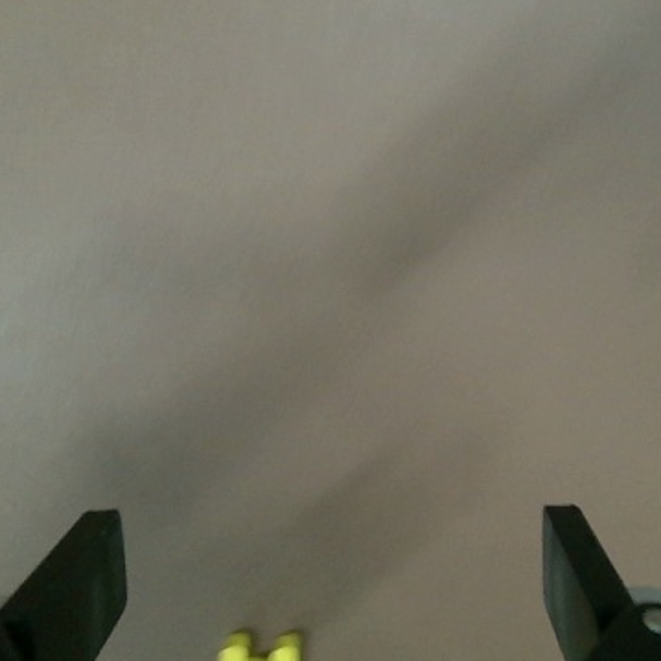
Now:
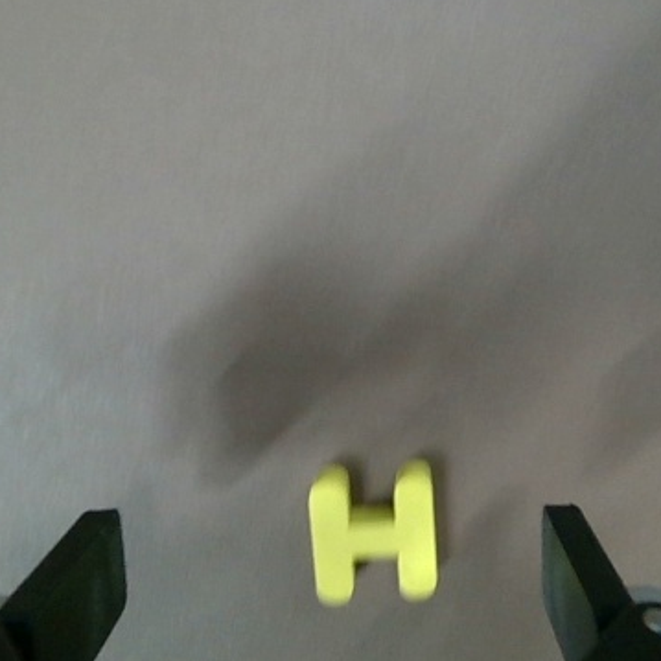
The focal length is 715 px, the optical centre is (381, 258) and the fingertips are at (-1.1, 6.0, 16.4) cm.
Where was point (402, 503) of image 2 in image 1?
[280, 660]
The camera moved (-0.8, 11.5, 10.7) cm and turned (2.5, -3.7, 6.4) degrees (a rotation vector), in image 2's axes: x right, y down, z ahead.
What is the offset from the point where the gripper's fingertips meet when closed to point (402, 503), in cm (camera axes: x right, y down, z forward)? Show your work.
Match in image 1: (280, 660)
Lens distortion: small
Corrected for the turn = (280, 660) rotated by (-2.5, 3.7, -6.4) degrees = (373, 706)
Disparity in y = 706 - 503 = 203 px
Pixels from centre = 706 - 258 = 448 px
Depth = (focal length × move down - pixels from centre × move ahead) / disparity = (715 × 11.5 - 448 × 10.7) / 203 = (8222.5 - 4793.6) / 203 = 3428.9 / 203 = 16.9 cm
Right of the camera = (x - centre x) × depth / focal length = (402 - 381) × 16.9 / 715 = 0.5 cm
Down from the camera = (y - centre y) × depth / focal length = (503 - 258) × 16.9 / 715 = 5.8 cm
Offset = (right, down, depth) - fingertips = (0.5, 5.8, 16.9) - (-1.1, 6.0, 16.4) = (1.6, -0.2, 0.5) cm
Between the fingers? maybe
